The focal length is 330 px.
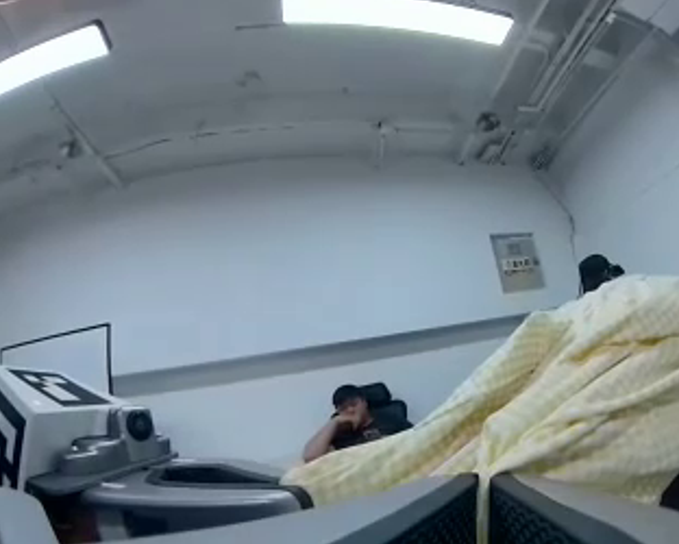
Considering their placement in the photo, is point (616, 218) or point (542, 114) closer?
point (616, 218)

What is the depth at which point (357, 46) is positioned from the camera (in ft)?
7.455

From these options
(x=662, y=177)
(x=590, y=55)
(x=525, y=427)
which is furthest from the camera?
(x=590, y=55)

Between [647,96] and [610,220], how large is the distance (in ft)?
3.571

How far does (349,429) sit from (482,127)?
2.371m

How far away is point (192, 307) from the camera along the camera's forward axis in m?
2.612

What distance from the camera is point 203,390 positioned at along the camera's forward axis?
2440 mm

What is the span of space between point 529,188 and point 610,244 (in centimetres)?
102.4

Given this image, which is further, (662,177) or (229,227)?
(229,227)

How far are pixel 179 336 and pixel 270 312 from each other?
714 mm

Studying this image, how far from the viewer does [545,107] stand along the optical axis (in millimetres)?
2355

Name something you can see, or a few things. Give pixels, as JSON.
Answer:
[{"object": "shirt", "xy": [621, 384]}]

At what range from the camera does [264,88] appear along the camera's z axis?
2591 millimetres

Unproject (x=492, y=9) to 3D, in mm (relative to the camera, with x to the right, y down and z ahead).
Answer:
(688, -1497, 1477)

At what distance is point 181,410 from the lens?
2.403 meters

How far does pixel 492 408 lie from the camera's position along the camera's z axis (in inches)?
4.69

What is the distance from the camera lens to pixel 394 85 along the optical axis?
8.404ft

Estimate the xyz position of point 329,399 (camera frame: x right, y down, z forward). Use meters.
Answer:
(-0.107, 0.900, 2.355)
